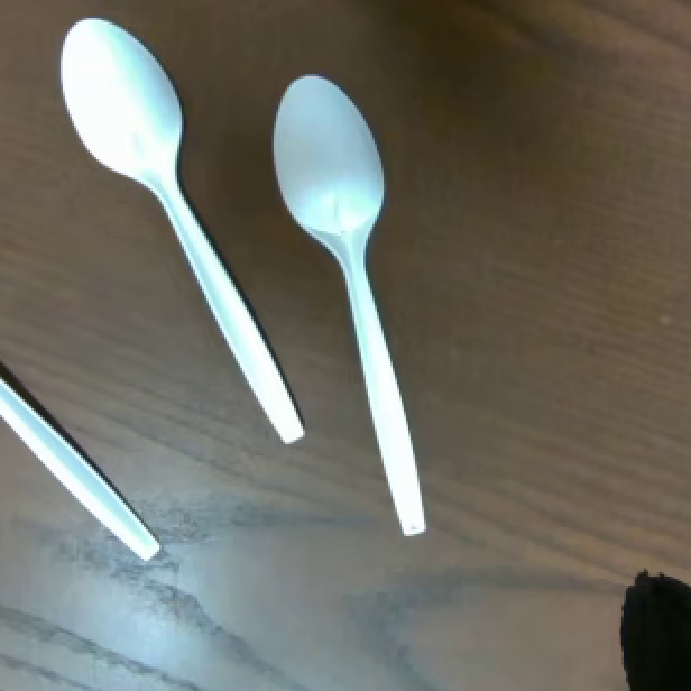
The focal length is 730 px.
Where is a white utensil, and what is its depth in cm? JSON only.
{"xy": [122, 99], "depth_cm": 25.7}
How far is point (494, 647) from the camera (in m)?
0.268
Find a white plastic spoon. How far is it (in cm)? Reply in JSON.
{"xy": [326, 153], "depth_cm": 26.0}
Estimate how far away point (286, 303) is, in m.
0.264
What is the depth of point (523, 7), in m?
0.261
